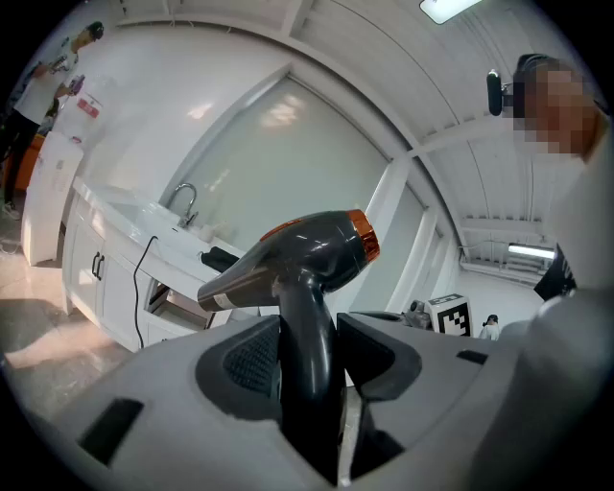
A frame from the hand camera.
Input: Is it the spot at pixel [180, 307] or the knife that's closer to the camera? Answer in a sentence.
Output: I can't answer that: there isn't a knife in the photo.
